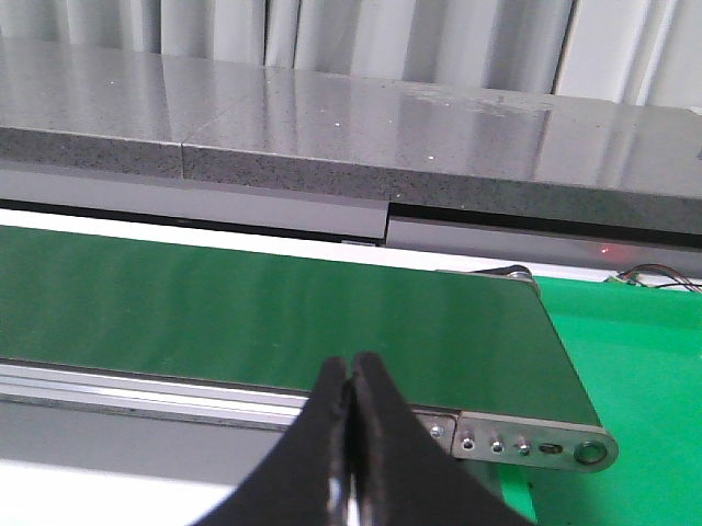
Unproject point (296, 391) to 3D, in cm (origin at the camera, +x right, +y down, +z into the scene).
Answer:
(-2.6, 7.4, 28.2)

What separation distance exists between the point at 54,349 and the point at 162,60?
84.9cm

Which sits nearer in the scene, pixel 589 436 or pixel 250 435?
pixel 589 436

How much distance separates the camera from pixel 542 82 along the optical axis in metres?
1.081

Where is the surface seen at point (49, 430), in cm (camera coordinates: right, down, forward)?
(-17.8, 10.7, 32.5)

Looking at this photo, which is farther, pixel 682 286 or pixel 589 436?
pixel 682 286

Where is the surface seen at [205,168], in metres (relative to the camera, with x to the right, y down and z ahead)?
(-0.149, -0.086, 0.567)

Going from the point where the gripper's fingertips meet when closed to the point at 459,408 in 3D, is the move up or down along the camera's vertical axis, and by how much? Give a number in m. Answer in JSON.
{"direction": "down", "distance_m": 0.050}

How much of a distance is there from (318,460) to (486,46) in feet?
3.614

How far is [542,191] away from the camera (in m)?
0.560

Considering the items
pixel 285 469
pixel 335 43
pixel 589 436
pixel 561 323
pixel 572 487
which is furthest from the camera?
pixel 335 43

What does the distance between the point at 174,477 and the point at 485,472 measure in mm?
175

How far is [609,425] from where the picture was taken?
377mm

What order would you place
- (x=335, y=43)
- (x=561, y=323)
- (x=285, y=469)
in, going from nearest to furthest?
(x=285, y=469)
(x=561, y=323)
(x=335, y=43)

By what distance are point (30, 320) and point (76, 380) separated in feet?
0.197

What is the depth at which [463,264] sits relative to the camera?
58.7cm

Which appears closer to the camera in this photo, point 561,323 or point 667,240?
point 561,323

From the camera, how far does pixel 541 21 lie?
1037mm

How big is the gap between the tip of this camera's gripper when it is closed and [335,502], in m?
0.052

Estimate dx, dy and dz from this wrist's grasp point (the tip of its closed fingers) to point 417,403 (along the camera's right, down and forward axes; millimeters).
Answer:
(33, 48, 164)

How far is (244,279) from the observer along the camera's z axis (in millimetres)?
378

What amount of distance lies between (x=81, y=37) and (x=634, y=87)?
1106 millimetres

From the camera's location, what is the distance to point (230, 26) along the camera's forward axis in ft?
3.559

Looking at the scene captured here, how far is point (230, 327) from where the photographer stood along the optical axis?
32.6 cm

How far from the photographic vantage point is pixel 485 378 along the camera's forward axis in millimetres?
304

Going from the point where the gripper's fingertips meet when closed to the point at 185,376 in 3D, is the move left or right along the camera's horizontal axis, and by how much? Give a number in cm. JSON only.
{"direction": "left", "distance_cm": 8.8}

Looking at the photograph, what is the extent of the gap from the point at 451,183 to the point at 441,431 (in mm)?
332
